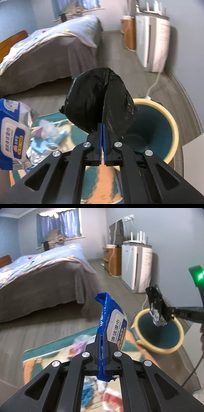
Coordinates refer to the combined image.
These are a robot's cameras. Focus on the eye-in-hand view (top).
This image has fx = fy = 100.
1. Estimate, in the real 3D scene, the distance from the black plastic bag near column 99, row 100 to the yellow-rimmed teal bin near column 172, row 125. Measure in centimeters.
28.2 cm
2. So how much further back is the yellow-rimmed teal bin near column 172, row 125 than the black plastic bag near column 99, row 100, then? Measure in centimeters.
12.3 cm
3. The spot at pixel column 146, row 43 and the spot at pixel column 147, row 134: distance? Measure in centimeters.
73.3 cm
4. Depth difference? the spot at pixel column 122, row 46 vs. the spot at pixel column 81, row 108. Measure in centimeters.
131.2 cm
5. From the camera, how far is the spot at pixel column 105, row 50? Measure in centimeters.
136.5 cm
